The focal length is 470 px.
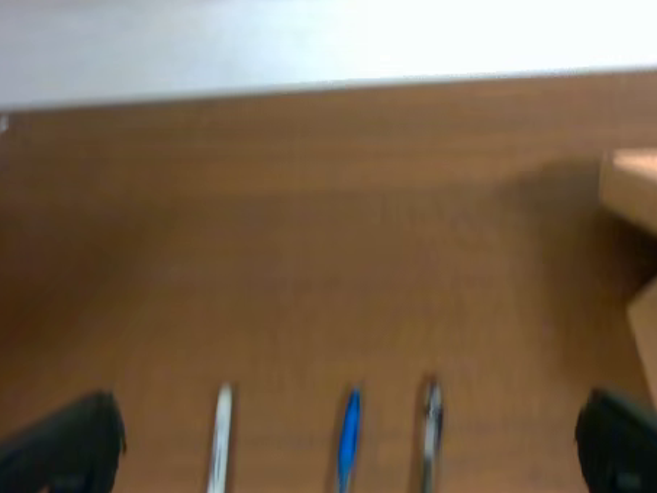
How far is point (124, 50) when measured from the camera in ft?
1.72

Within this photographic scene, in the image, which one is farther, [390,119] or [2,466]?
[390,119]

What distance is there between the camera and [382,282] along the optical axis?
0.42m

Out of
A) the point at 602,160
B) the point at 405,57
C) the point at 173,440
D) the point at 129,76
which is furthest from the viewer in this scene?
the point at 129,76

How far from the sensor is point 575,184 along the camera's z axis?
44.9 centimetres

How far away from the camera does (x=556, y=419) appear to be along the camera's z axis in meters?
0.34

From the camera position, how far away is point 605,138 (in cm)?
47.4

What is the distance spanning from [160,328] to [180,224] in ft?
0.36

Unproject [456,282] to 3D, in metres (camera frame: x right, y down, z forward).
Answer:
(0.114, 0.031, 0.412)

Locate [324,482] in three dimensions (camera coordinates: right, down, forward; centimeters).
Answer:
(-0.3, 17.2, 34.3)

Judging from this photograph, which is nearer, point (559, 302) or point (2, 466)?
point (2, 466)

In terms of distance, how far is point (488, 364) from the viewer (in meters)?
0.37

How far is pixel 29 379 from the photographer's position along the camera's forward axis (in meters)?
0.41

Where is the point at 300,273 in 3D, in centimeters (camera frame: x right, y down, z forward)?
(-2.4, 2.5, 43.5)

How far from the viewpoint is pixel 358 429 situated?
1.176 ft

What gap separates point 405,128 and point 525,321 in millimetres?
244

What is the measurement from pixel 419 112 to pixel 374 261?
19.7 cm

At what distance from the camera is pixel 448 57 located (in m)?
0.52

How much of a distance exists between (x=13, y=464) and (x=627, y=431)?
9.5 cm

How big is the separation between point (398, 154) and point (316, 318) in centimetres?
19.9

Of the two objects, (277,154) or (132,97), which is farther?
(132,97)

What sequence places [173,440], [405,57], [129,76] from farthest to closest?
[129,76] → [405,57] → [173,440]

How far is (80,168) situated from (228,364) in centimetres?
29.9
